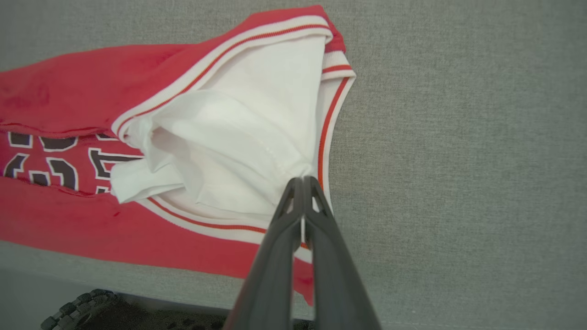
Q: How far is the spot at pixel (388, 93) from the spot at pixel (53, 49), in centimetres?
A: My estimate is 28.6 centimetres.
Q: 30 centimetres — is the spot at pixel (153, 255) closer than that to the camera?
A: yes
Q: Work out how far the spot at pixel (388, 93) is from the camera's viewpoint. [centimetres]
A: Its depth is about 16.3 centimetres.
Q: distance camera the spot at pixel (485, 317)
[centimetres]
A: Approximately 16.8 centimetres.
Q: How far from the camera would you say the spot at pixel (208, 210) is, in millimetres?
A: Maybe 163 millimetres.
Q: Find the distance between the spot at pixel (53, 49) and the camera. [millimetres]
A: Looks like 186 millimetres.
